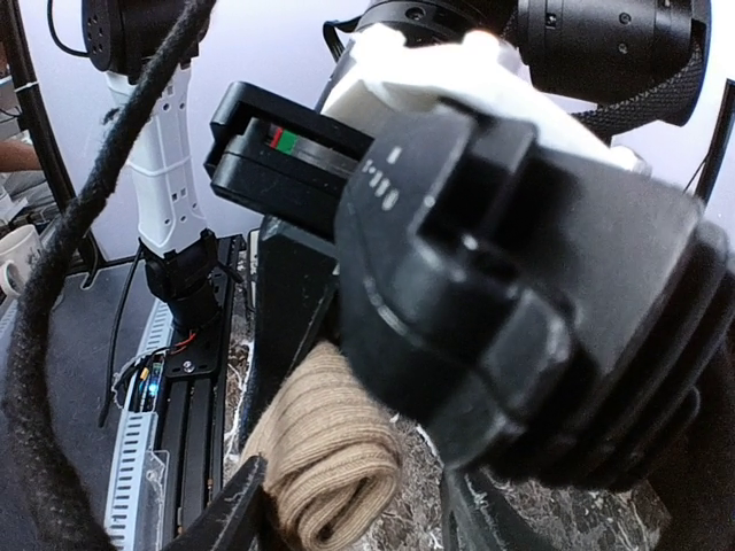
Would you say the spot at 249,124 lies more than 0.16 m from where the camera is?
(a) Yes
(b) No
(b)

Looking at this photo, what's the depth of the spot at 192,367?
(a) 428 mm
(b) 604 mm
(a)

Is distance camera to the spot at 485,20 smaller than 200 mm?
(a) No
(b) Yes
(b)

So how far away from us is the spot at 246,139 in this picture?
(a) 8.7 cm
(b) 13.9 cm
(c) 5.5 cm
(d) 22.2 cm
(a)

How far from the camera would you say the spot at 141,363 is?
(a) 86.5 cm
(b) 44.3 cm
(b)

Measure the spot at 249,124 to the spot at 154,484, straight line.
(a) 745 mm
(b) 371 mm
(b)

